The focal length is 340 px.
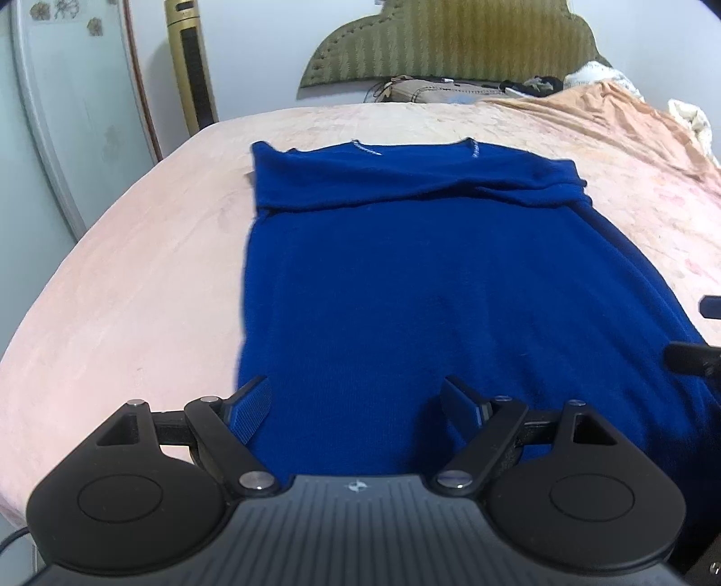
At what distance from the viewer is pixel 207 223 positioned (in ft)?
1.084

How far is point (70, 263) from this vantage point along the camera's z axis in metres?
0.303

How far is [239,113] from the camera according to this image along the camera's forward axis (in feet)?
4.252

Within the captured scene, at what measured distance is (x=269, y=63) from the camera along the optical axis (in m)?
1.170

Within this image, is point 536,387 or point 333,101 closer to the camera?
point 536,387

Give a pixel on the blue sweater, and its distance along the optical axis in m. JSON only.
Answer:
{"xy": [450, 280], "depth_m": 0.237}

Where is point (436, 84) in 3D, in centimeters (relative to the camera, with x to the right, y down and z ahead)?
(32.8, -87.4, 114.9)

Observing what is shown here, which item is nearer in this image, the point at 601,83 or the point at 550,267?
the point at 550,267

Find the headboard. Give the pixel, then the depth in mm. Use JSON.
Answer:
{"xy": [455, 40], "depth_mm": 1191}

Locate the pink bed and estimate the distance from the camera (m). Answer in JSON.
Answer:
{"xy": [126, 270], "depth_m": 0.279}

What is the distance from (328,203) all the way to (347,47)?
1297 mm

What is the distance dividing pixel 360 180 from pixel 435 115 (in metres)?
0.406

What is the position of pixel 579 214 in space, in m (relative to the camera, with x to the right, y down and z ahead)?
(0.242, -0.092, 0.300)

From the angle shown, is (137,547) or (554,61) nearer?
(137,547)

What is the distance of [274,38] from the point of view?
3.583ft

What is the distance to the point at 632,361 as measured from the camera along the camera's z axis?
166 millimetres

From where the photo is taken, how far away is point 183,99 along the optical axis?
99.0 cm

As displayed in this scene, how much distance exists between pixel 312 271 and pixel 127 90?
143.6 centimetres

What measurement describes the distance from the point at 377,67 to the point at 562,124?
0.985 m

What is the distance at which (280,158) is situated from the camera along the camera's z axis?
36.8 cm
